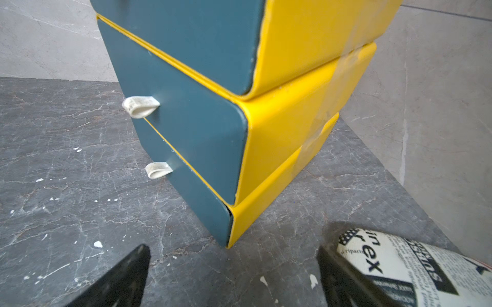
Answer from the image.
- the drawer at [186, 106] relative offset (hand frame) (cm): left 3.0, up 6.6, forward 3.9
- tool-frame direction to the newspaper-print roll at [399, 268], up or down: down
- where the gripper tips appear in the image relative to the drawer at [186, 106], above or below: below
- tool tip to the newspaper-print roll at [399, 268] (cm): 14.9
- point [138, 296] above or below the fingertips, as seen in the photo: below
